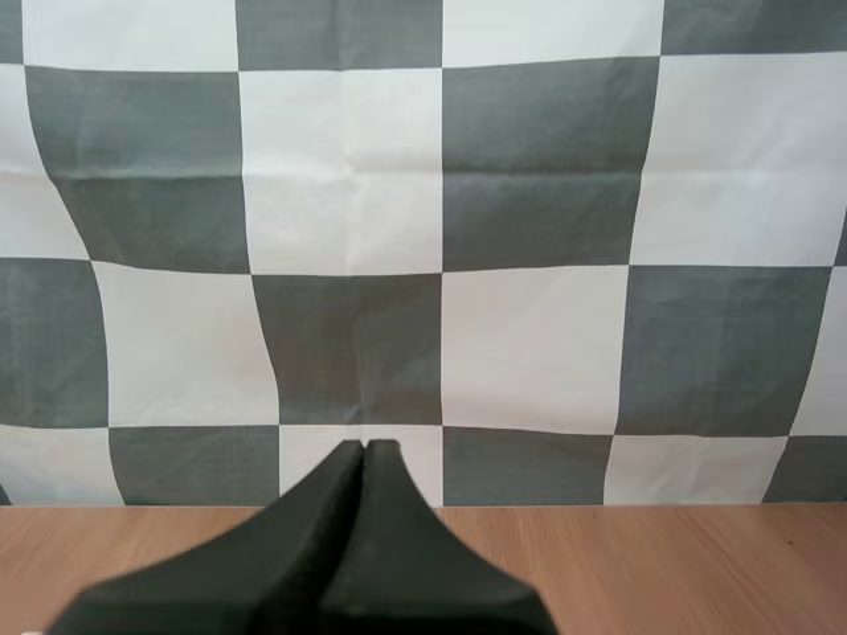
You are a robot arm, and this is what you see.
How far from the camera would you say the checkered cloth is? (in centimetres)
41
